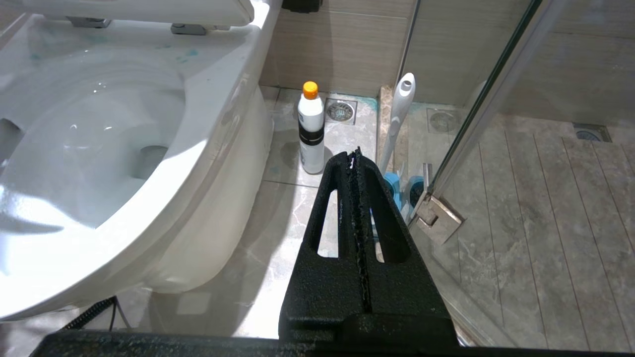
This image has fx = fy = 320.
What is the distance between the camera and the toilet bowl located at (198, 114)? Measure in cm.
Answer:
46.5 centimetres.
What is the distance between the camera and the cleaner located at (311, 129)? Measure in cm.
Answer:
74.7 centimetres.
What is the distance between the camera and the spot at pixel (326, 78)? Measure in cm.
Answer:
101.7 centimetres.
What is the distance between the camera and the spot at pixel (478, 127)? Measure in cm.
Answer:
34.3 centimetres.
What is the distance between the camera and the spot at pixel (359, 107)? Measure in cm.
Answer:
103.7 centimetres.
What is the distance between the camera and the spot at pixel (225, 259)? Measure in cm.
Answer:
75.0 centimetres.
